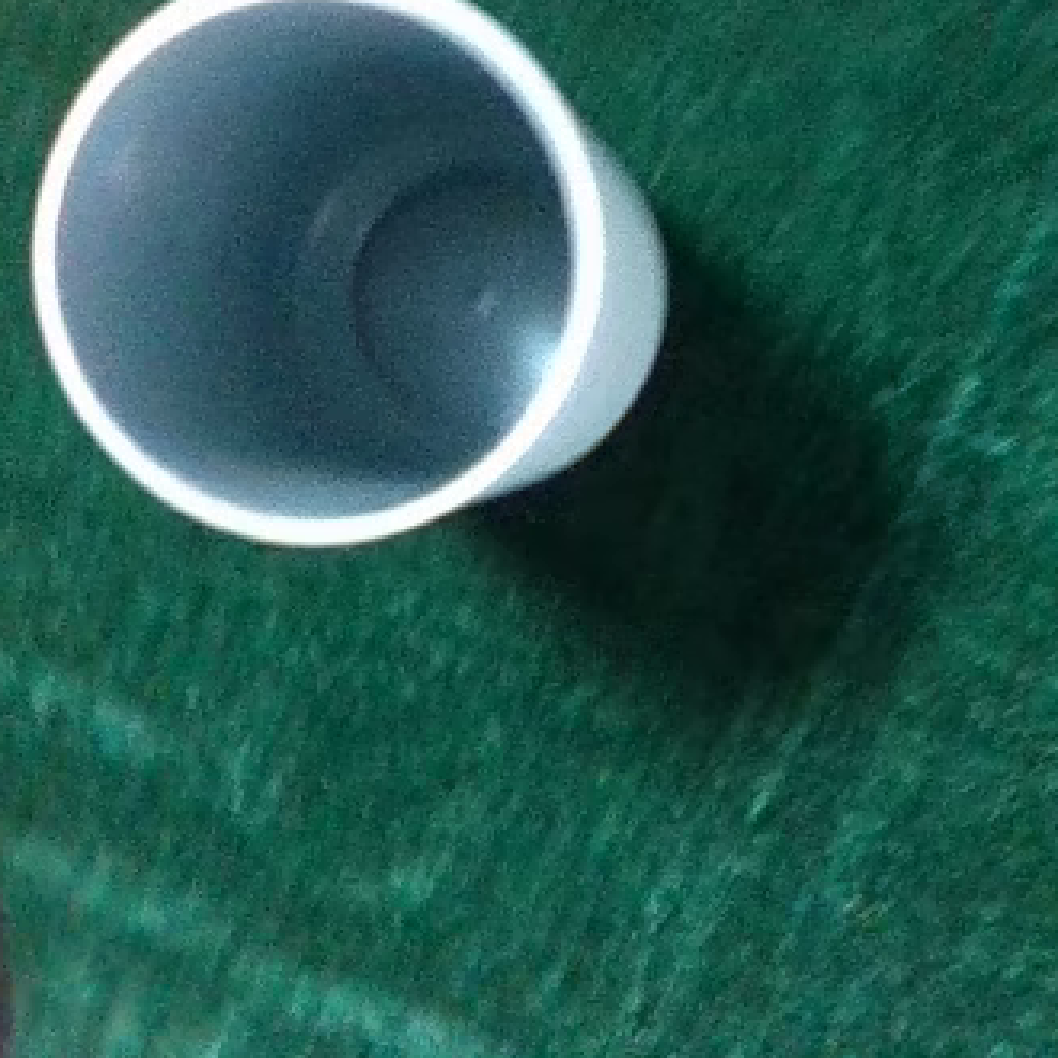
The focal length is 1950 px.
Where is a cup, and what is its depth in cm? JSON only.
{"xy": [351, 280], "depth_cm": 34.8}
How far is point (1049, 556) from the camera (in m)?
0.34
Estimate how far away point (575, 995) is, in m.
0.34
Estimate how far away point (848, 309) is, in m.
0.34
